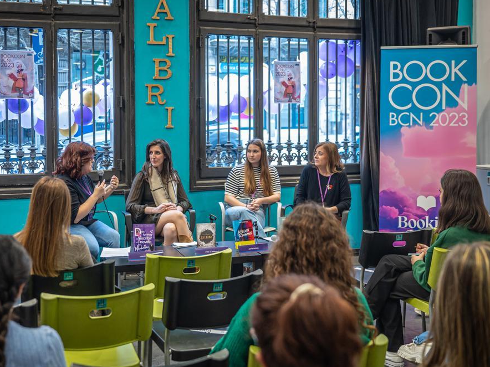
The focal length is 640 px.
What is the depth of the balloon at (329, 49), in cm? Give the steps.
Endpoints: (328, 40), (328, 61)
Actual size: about 22.3 cm
Apparent size = 61 - 40 = 21 px
Distance from the camera = focal length * actual size / apparent size = 640 * 22.3 / 21 = 679.6 cm
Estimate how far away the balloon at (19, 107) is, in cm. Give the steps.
Endpoints: (7, 106), (29, 106)
Actual size: about 19.7 cm
Apparent size = 29 - 7 = 22 px
Distance from the camera = focal length * actual size / apparent size = 640 * 19.7 / 22 = 573.1 cm
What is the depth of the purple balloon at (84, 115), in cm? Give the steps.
Endpoints: (82, 105), (82, 125)
Actual size: about 18.9 cm
Apparent size = 125 - 105 = 20 px
Distance from the camera = focal length * actual size / apparent size = 640 * 18.9 / 20 = 604.8 cm
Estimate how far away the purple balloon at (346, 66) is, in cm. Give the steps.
Endpoints: (345, 55), (345, 77)
Actual size: about 24.2 cm
Apparent size = 77 - 55 = 22 px
Distance from the camera = focal length * actual size / apparent size = 640 * 24.2 / 22 = 704.0 cm
